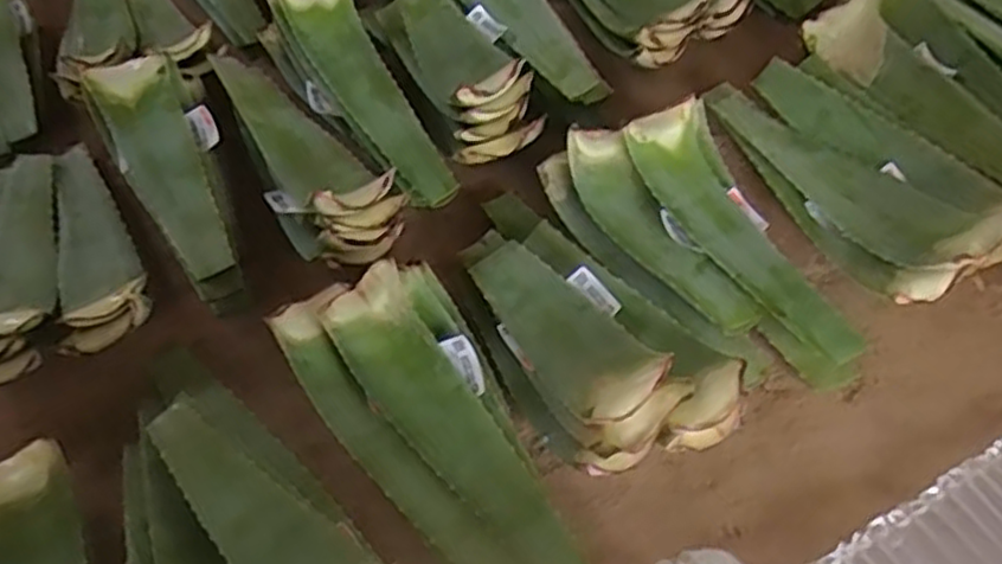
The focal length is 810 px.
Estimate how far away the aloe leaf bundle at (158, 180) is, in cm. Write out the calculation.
Opposite edges: (118, 63), (240, 308)
Real size ≈ 35.8 cm
Size in the image = √((240 − 118)² + (308 − 63)²) = 274 px
Depth = focal length × real size / size in the image = 810 × 35.8 / 274 = 105.8 cm
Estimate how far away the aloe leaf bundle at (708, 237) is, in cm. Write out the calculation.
Opposite edges: (635, 119), (819, 388)
Real size ≈ 39.5 cm
Size in the image = √((819 − 635)² + (388 − 119)²) = 326 px
Depth = focal length × real size / size in the image = 810 × 39.5 / 326 = 98.1 cm
